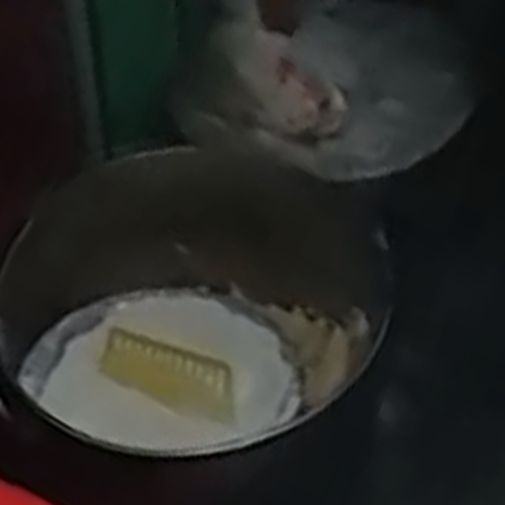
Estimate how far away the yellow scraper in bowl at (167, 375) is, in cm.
143.8
